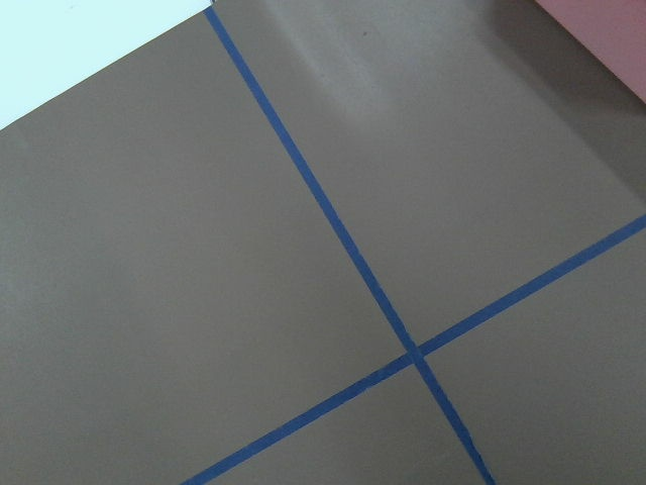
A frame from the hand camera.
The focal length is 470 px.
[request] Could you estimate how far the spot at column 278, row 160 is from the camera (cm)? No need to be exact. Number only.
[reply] 45
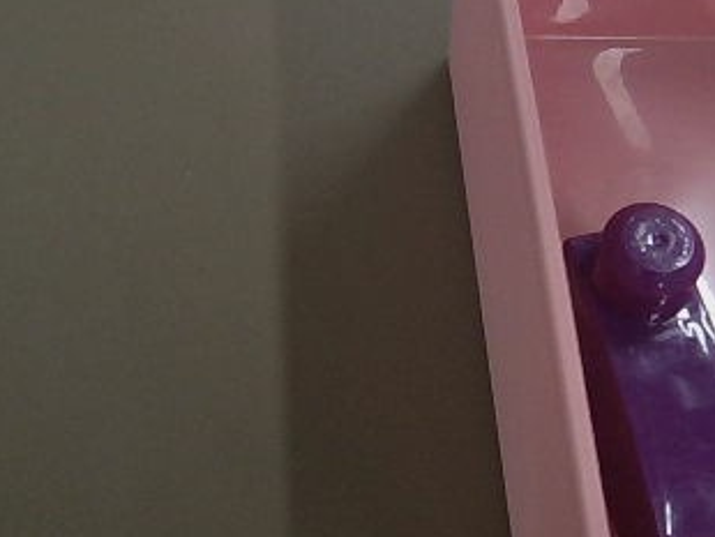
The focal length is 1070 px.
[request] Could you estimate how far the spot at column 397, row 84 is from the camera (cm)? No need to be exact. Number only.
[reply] 35
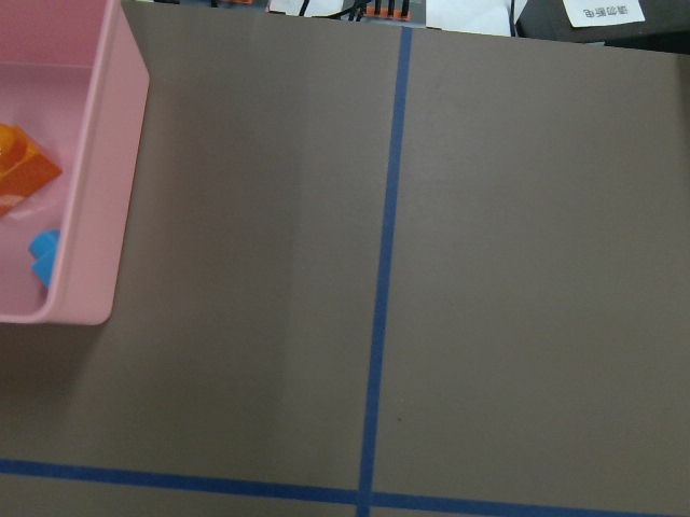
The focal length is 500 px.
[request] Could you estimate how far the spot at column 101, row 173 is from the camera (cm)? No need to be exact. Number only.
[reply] 34
